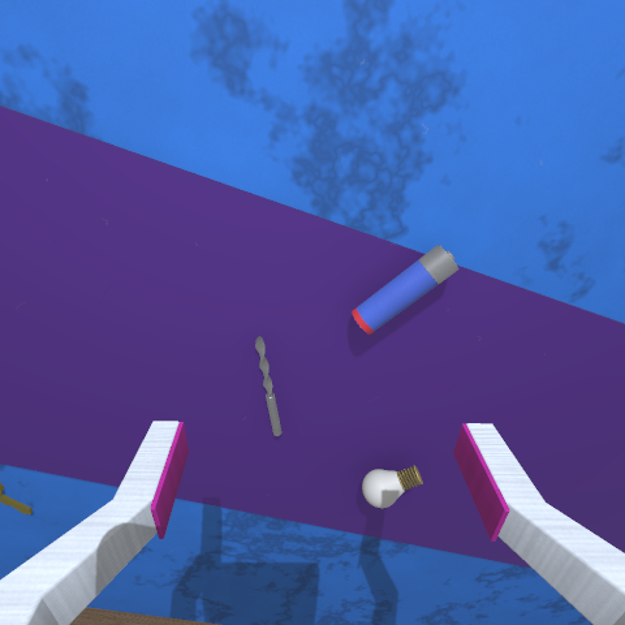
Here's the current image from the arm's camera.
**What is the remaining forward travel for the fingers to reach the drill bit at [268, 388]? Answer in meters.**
0.073 meters

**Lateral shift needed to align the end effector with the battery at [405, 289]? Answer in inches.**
right by 1.6 inches

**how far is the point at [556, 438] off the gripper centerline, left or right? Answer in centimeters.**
right by 15.4 centimeters

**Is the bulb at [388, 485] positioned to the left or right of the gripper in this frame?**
right

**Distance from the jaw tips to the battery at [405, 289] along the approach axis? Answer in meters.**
0.065 meters

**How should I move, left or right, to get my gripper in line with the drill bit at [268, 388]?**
left

